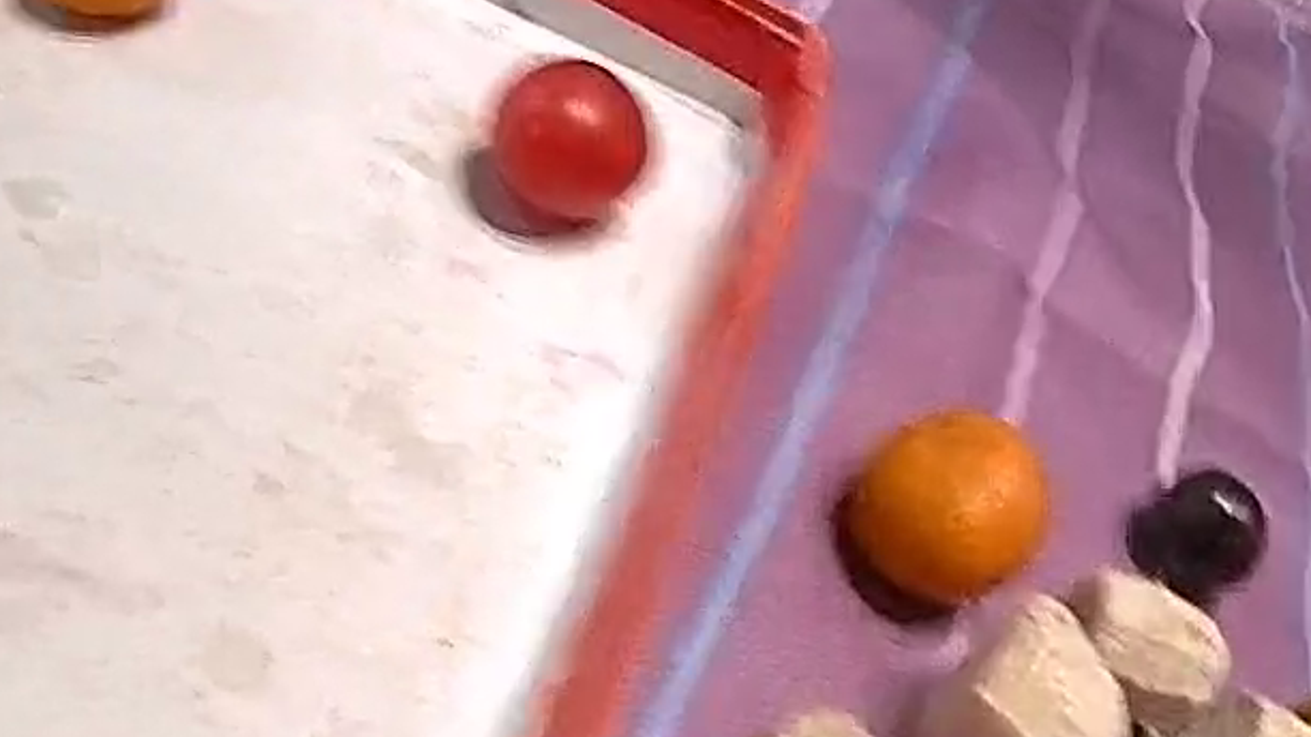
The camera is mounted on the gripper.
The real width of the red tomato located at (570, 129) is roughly 0.029 m.
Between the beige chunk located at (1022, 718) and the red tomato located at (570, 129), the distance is 0.131 m.
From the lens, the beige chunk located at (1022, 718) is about 0.189 m away.
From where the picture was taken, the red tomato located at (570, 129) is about 0.237 m away.
